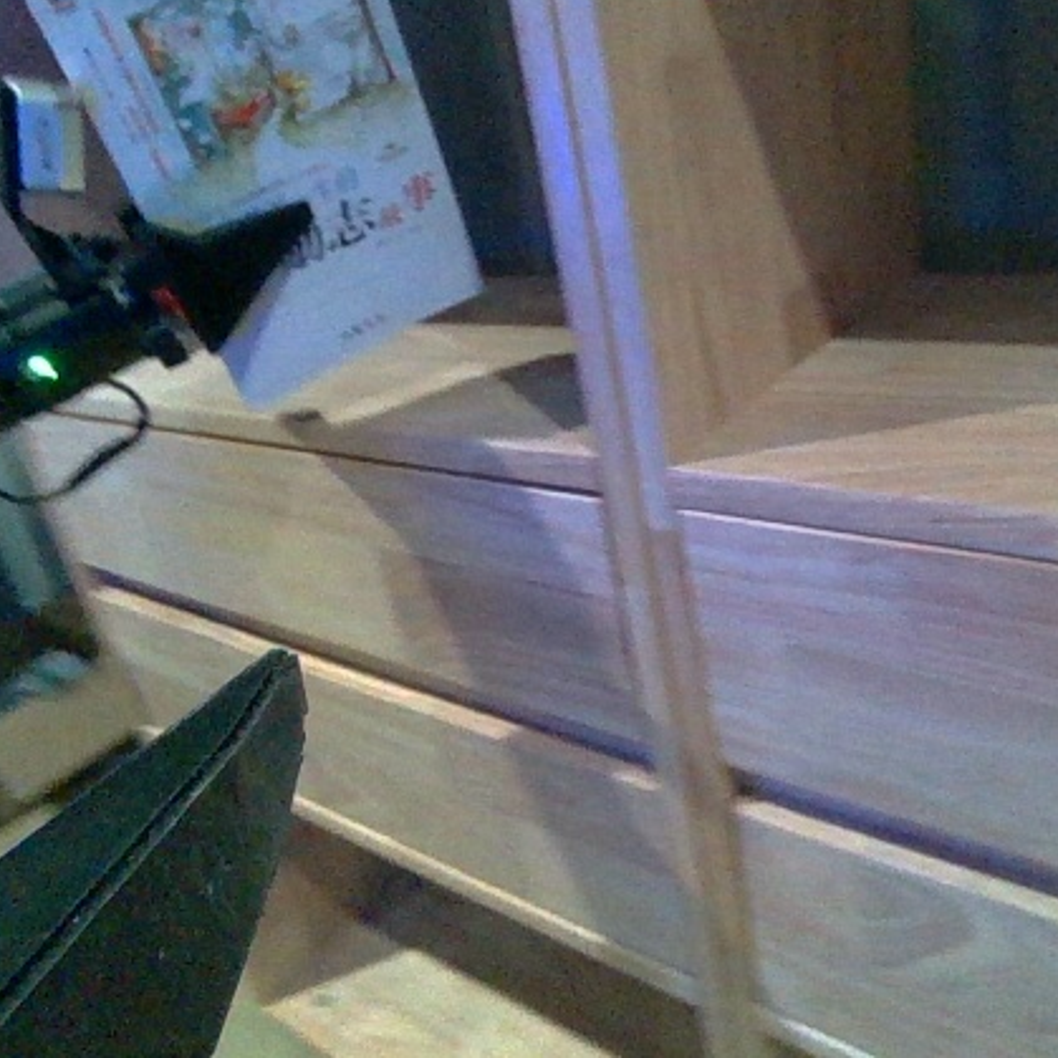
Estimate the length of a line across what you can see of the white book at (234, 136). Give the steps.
Real span ≈ 13.7 cm
Opposite edges: (130, 192), (404, 46)
Span in the image = sqrt((404 - 130)^2 + (192 - 46)^2) = 310 px
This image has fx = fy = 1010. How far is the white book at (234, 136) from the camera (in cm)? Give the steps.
Distance = focal length * real span / span in the image = 1010 * 13.7 / 310 = 44.6 cm
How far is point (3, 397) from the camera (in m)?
0.403
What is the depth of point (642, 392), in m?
0.413
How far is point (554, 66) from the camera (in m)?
0.367
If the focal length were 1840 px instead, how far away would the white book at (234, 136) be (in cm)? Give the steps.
Distance = focal length * real span / span in the image = 1840 * 13.7 / 310 = 81.3 cm
